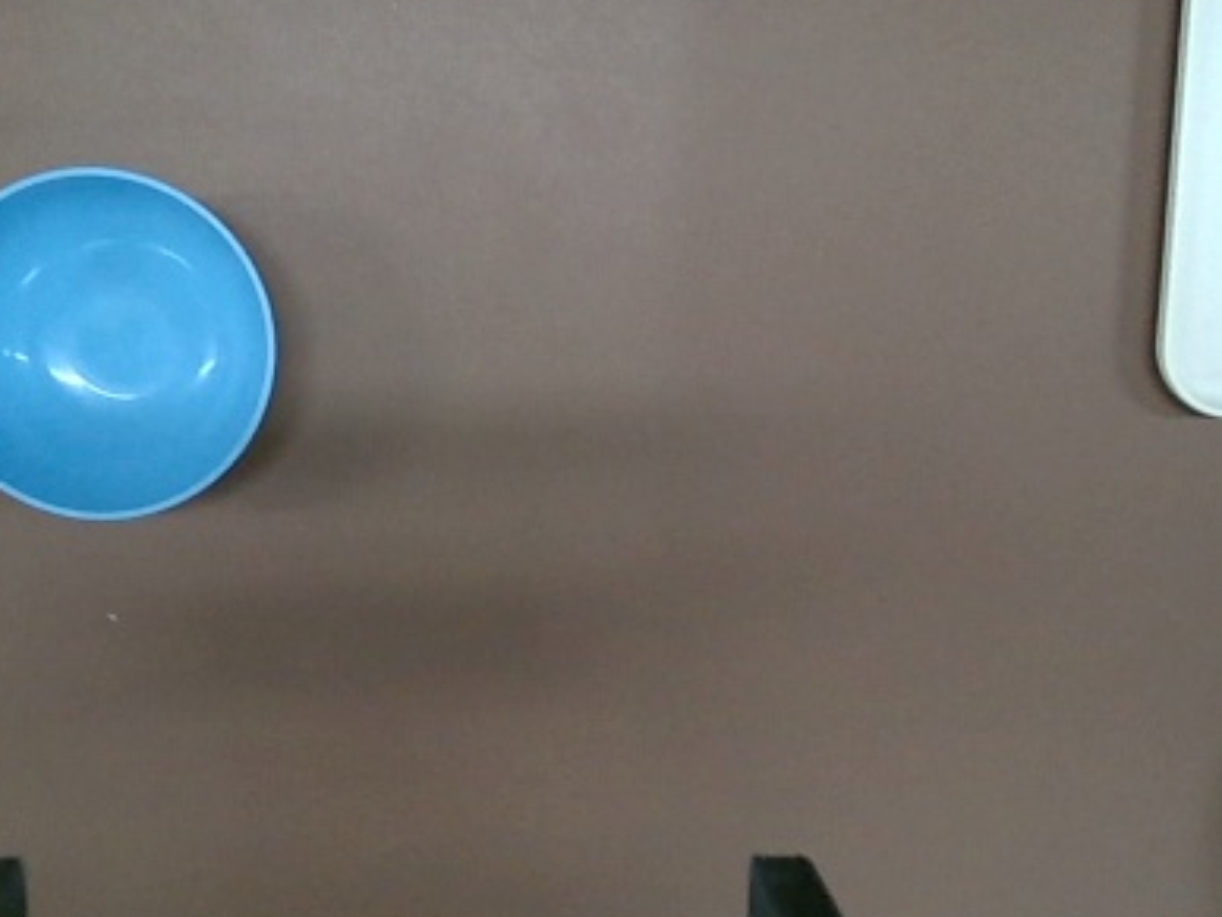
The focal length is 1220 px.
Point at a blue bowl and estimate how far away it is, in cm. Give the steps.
Position in the image: (92, 329)
Edge pixels: (74, 513), (117, 172)
Apparent size = sqrt((117 - 74)**2 + (513 - 172)**2) = 344 px
Actual size ~ 13.5 cm
Depth = focal length * actual size / apparent size = 1220 * 13.5 / 344 = 47.9 cm
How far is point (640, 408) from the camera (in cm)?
53.2
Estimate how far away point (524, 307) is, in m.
0.522
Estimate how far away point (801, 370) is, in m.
0.533
